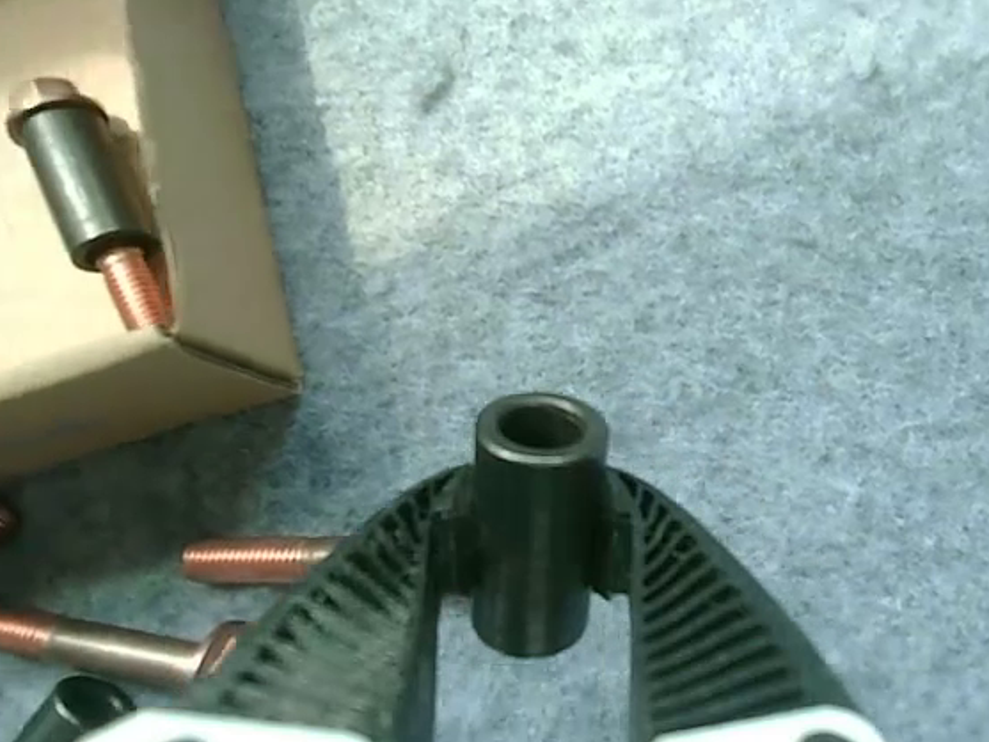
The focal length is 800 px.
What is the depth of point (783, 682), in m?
0.083
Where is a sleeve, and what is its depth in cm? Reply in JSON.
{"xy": [537, 552], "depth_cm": 11.2}
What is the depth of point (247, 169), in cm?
18.5
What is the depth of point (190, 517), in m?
0.177
